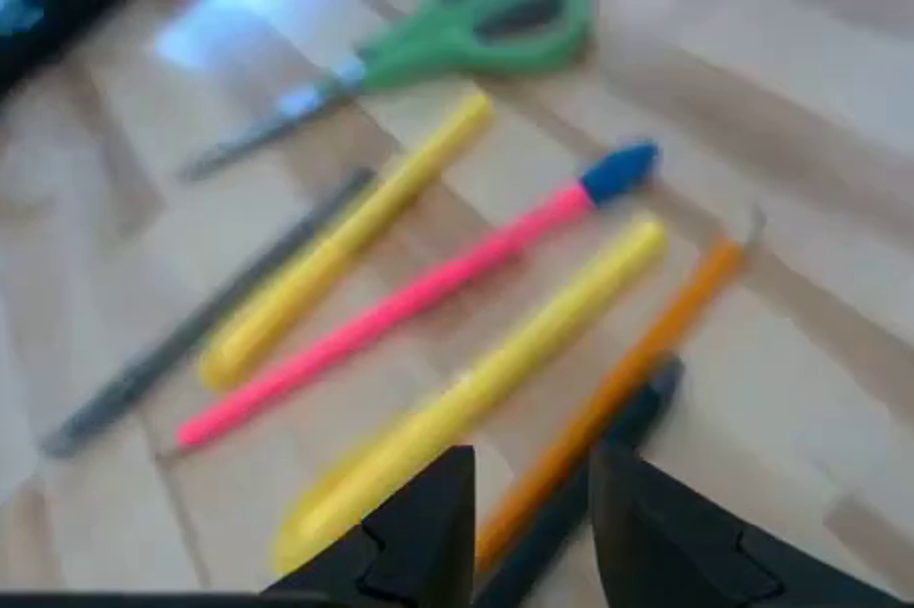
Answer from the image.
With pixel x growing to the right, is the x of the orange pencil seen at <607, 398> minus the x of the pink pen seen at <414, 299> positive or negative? positive
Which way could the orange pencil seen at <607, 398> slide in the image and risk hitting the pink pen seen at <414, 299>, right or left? left
